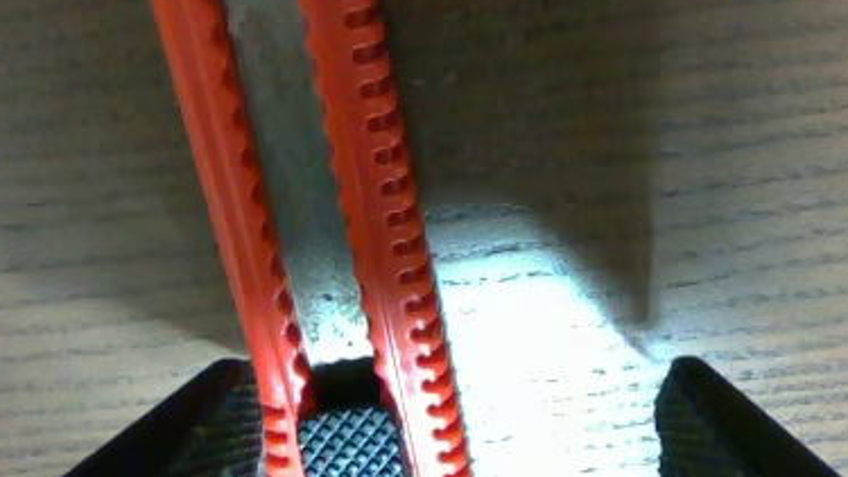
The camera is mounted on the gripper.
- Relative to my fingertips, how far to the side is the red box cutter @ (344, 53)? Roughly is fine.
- 1 cm to the left
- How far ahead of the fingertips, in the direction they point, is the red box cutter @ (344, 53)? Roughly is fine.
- 1 cm
